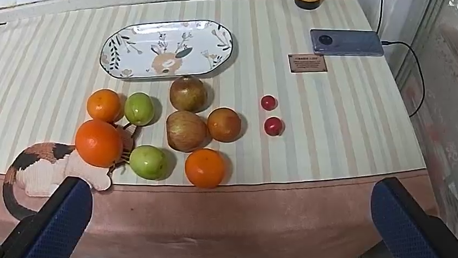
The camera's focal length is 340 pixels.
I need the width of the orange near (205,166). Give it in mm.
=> 60 mm
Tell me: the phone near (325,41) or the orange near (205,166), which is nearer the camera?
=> the orange
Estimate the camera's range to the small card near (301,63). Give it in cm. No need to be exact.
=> 66 cm
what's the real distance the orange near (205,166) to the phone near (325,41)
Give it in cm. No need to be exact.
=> 38 cm
